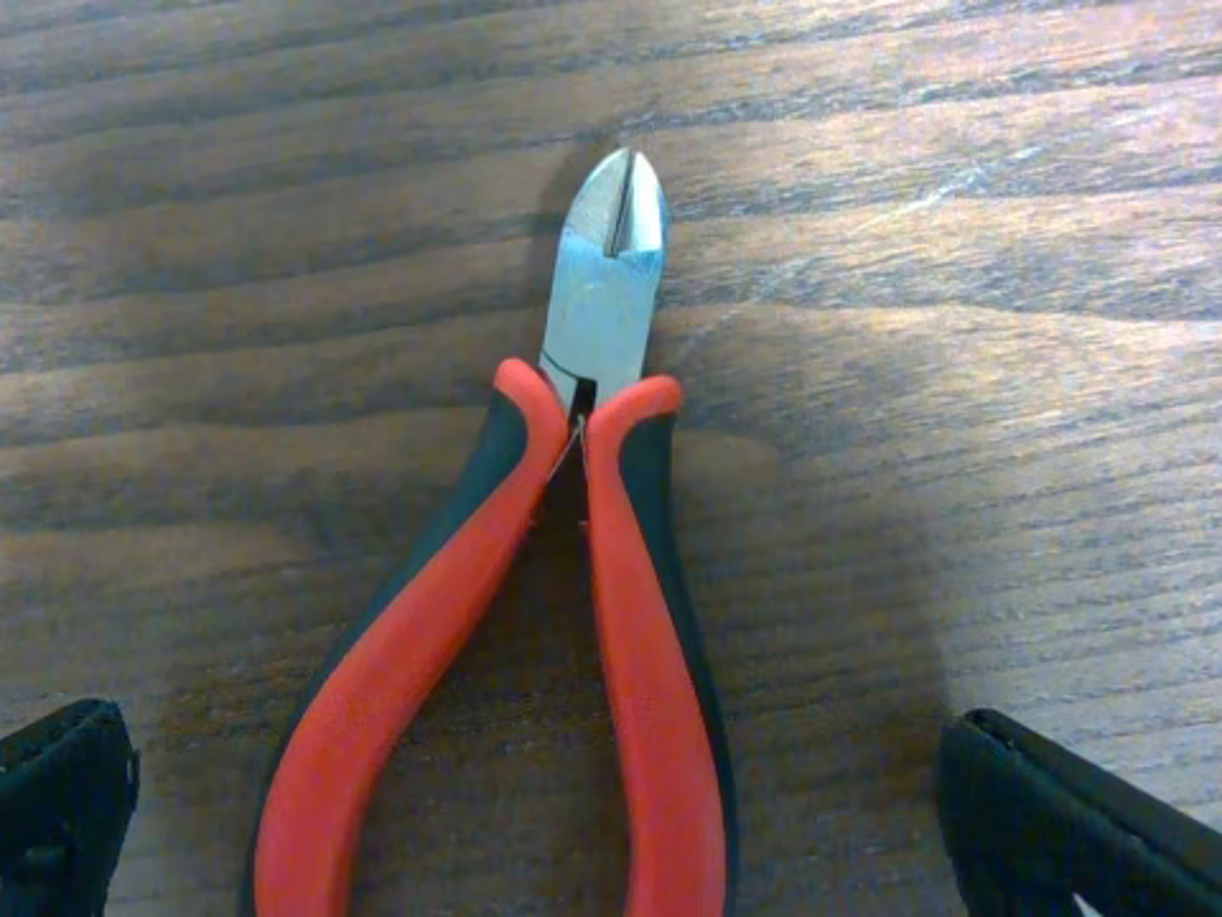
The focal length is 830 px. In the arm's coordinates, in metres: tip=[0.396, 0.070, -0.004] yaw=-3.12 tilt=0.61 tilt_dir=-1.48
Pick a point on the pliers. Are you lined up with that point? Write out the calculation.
Pliers: at (586, 403)
Where the gripper would land if it went straight down: (533, 742)
Error right in the picture ~ 0.007 m
Error up in the picture ~ 0.042 m
Picture right, in the arm's axes = (cos(yaw), sin(yaw)) = (cos(-3.12), sin(-3.12)) = (-1.000, -0.022)
Picture up, in the arm's axes = (-sin(yaw), cos(yaw)) = (0.022, -1.000)
Move = error right * picture right + error up * picture up = 0.007 * (-1.000, -0.022) + 0.042 * (0.022, -1.000) = (-0.006, -0.042) m
Target = tip + move = (0.396, 0.070) + (-0.006, -0.042) = (0.390, 0.028) m
Distance to move = sqrt((-0.006)**2 + (-0.042)**2) = 0.042 m
Lined up (within 0.02 m)? 0.042 >= 0.02, so no
